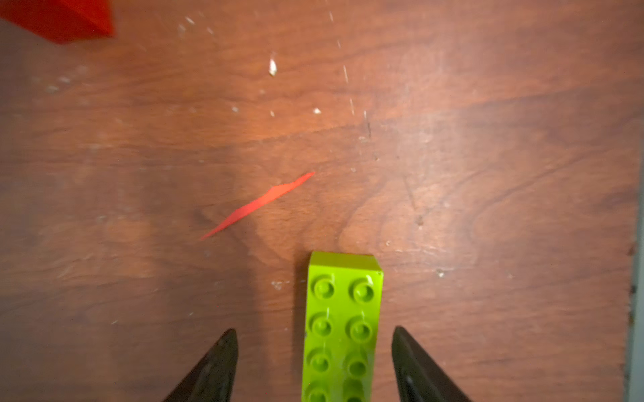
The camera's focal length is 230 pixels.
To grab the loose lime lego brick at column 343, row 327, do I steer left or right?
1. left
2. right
2
